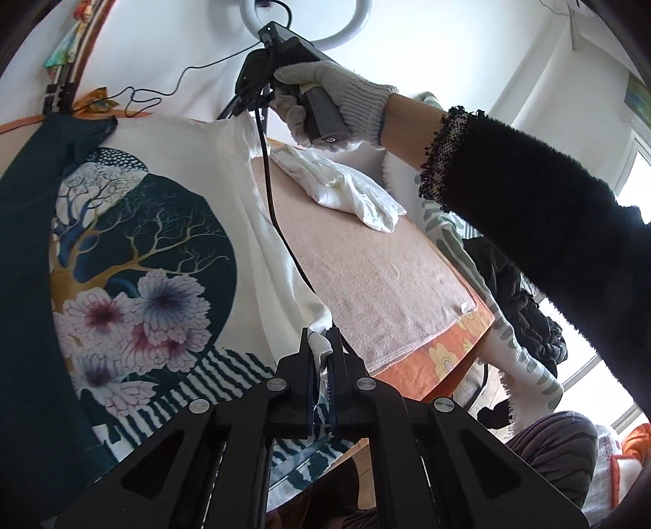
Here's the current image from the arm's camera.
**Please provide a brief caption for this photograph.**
Gloved hand above a floral tree-print garment

**What's the range from the camera to the spot at pixel 399,385?**
194 millimetres

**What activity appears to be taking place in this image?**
Handling a garment with a gripper

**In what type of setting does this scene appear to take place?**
An indoor room with white walls

